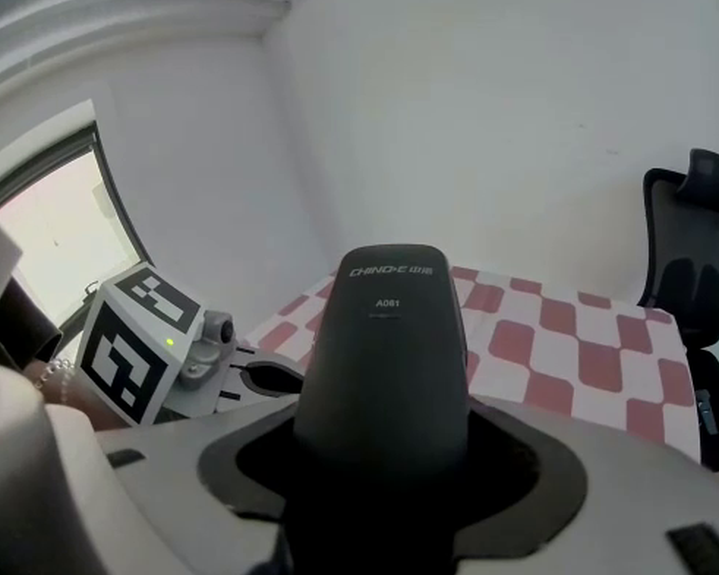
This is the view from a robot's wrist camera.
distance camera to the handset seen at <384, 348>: 8 centimeters
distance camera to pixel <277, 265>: 146 centimeters
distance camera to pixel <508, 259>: 88 centimeters
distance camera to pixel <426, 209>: 102 centimeters
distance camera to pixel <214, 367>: 14 centimeters
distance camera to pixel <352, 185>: 121 centimeters
